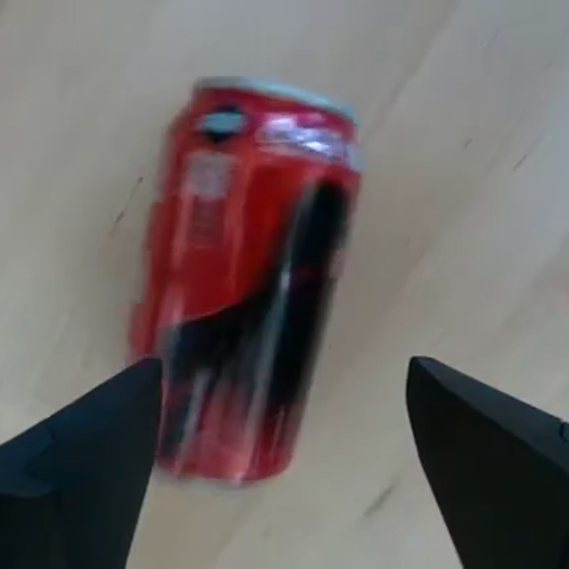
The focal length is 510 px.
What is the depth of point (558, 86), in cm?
20.0
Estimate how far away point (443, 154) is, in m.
0.202
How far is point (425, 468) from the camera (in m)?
0.095
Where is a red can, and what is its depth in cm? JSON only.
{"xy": [250, 214], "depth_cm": 13.7}
